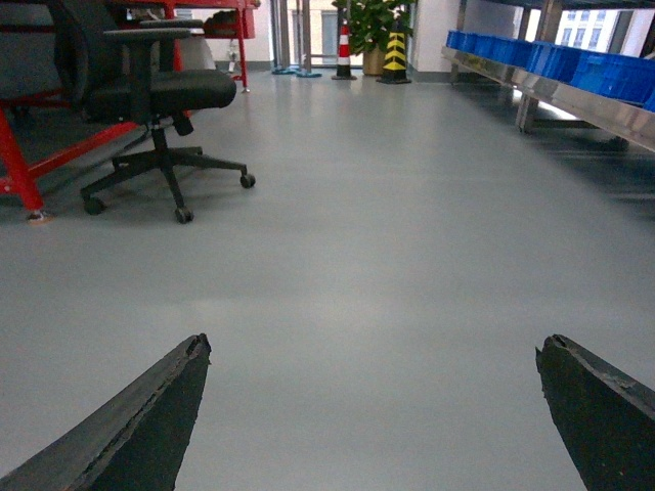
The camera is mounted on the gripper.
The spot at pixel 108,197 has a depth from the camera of 5 feet.
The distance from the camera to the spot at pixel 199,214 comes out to 5 feet.
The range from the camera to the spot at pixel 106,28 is 5 feet.
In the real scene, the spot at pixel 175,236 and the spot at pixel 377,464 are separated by 3 feet, point to point.
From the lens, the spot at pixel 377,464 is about 2 feet away.
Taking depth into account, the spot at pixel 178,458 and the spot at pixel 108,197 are 6 feet apart.
